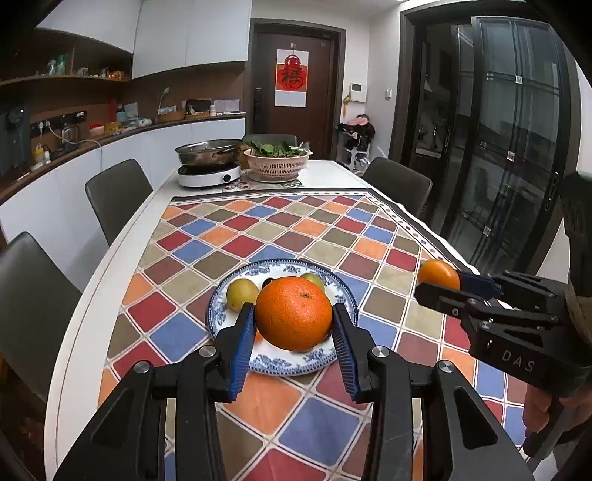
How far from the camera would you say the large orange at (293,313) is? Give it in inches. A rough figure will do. 4 in or so.
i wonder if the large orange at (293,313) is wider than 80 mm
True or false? false
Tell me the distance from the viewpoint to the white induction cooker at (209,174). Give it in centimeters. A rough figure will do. It's roughly 70 cm from the lens.
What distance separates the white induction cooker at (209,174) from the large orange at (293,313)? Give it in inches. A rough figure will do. My estimate is 29 in.
